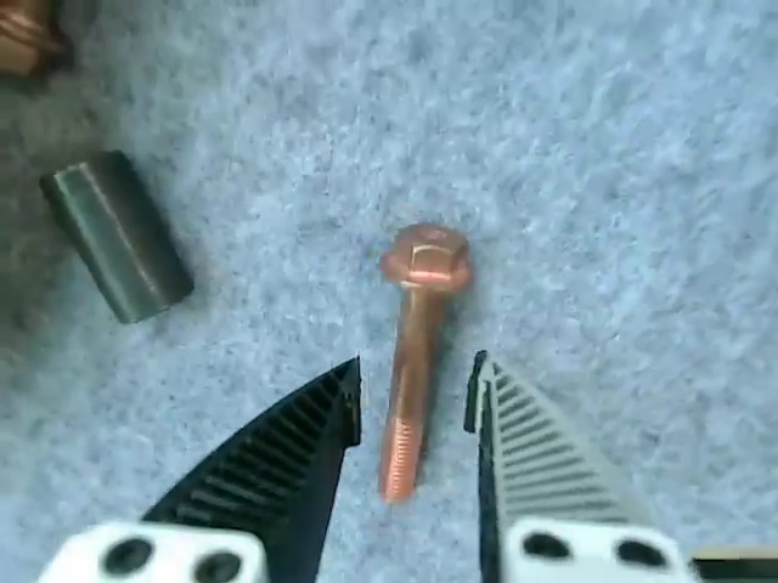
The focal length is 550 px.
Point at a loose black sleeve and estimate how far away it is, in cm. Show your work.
Location: (117, 237)
Endpoints: (78, 162), (161, 311)
Span in pixels = √((161 − 78)² + (311 − 162)²) = 171 px
Real span ≈ 3.4 cm
Depth = focal length × real span / span in pixels = 550 × 3.4 / 171 = 10.9 cm
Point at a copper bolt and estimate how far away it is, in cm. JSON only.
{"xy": [419, 340], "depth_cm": 12.5}
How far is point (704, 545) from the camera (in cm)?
14.9
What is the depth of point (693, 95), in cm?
10.7
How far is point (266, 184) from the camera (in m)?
0.118
